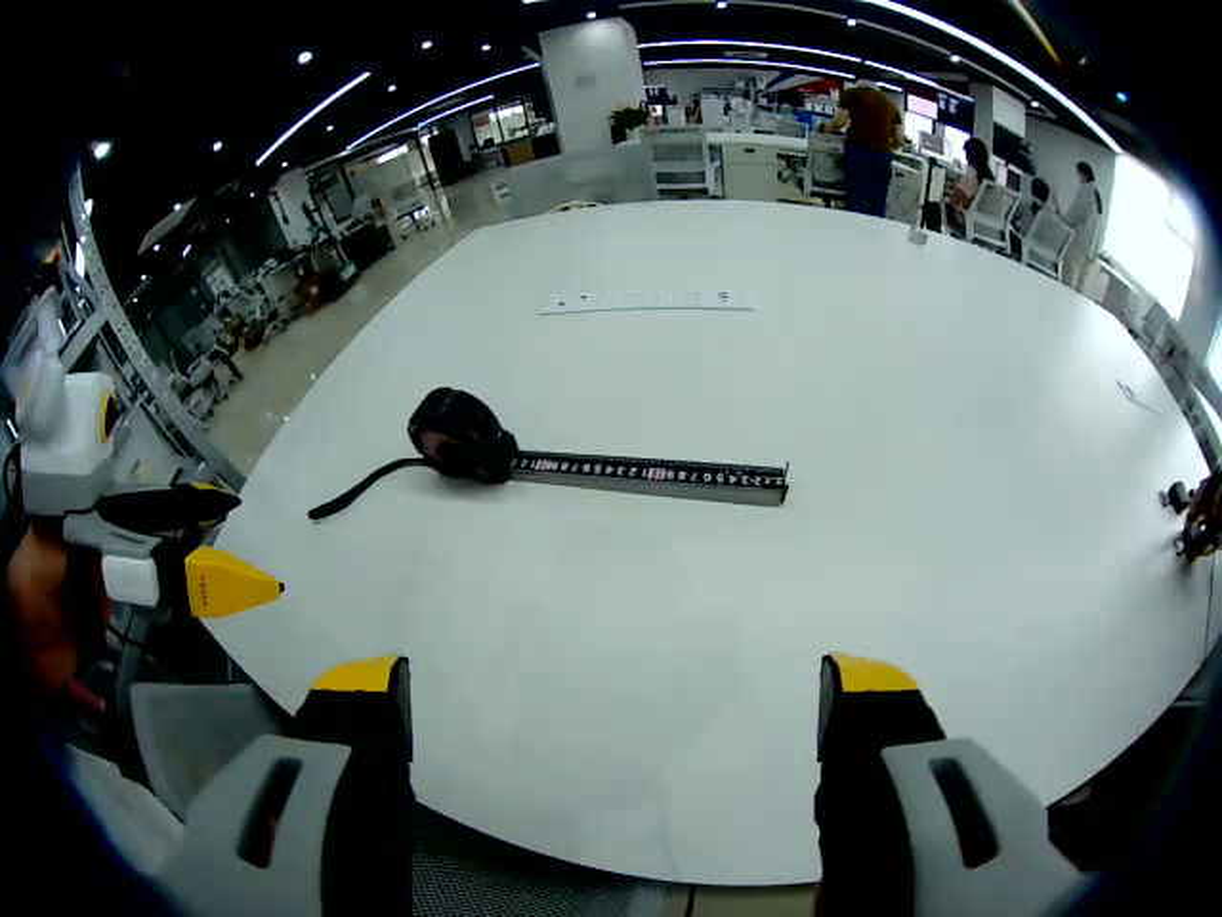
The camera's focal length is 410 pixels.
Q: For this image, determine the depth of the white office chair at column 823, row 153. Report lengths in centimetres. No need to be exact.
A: 208 centimeters
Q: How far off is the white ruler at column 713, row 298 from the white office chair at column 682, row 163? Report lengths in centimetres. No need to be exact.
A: 265 centimeters
